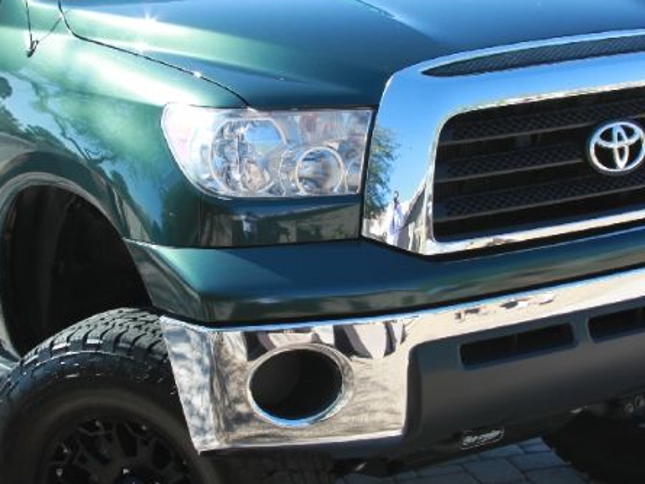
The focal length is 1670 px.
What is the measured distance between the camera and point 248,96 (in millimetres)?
3666

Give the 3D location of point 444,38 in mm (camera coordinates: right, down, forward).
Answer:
(277, -463, 3806)

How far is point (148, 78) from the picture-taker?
3862 mm

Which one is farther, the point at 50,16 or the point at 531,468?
the point at 531,468

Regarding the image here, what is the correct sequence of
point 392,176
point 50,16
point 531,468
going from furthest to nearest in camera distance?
point 531,468 > point 50,16 > point 392,176

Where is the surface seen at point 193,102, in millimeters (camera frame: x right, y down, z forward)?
(-287, -311, 3710)

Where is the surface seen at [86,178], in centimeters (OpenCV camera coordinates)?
(-56, -15, 396)

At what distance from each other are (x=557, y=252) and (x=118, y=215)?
39.4 inches

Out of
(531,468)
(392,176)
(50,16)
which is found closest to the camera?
(392,176)

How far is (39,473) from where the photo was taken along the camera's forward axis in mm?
4110

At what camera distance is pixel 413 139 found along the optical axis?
11.9 feet

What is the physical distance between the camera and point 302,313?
354 cm

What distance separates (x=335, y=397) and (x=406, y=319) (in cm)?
23

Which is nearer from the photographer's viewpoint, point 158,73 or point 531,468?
point 158,73

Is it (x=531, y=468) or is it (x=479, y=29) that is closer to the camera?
(x=479, y=29)

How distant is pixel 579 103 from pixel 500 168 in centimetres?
26

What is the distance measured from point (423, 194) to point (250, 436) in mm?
642

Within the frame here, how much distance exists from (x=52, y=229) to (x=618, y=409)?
1.57 metres

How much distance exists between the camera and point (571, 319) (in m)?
3.72

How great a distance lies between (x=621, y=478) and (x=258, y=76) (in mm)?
2114

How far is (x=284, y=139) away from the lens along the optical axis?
3.65 metres

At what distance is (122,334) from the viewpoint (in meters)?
3.88

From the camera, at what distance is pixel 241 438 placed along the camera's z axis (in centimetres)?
360
